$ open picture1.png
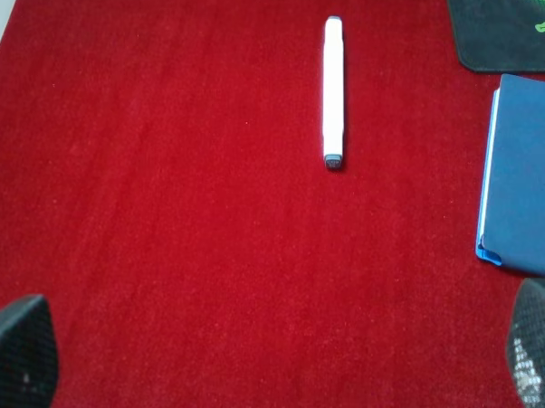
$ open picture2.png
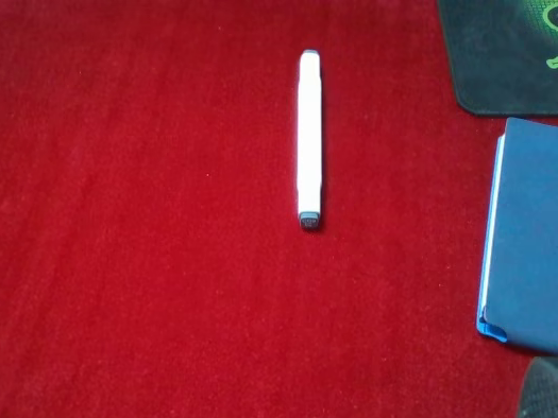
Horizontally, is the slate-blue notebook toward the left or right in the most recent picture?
right
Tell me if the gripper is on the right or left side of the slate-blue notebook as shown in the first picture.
left
